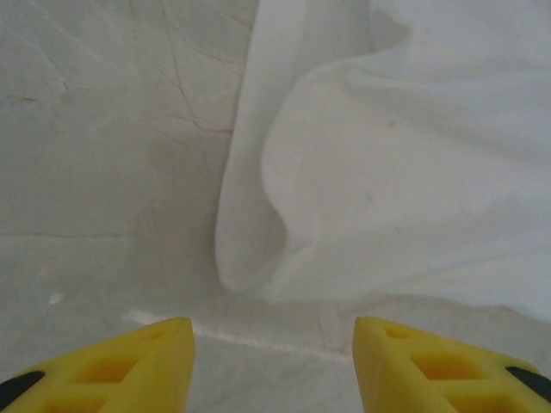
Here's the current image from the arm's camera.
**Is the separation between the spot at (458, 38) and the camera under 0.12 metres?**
no

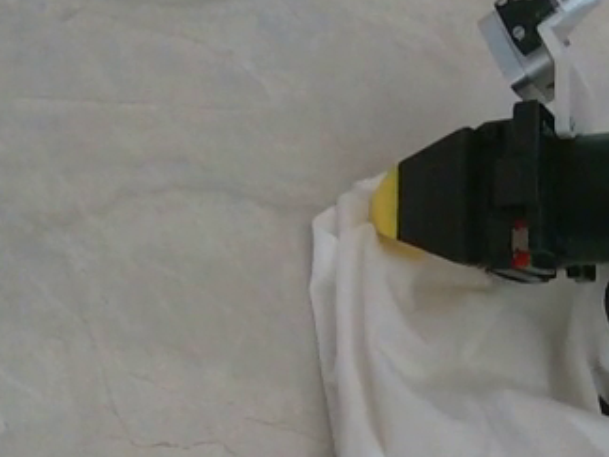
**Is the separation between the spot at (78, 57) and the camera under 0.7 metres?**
yes

